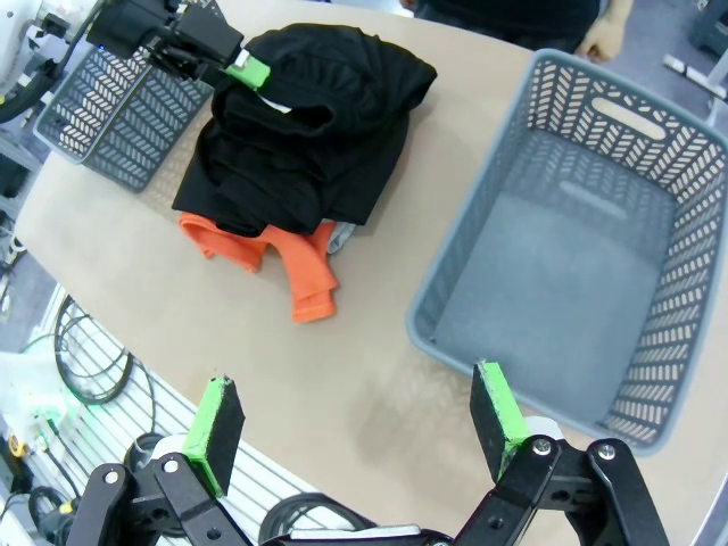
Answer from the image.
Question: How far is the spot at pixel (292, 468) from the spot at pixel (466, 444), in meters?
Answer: About 0.183 m

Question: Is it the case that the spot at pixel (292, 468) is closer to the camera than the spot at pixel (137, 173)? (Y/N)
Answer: Y

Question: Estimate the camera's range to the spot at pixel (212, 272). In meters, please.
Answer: About 0.480 m

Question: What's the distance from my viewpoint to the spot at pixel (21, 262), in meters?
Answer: About 1.822 m

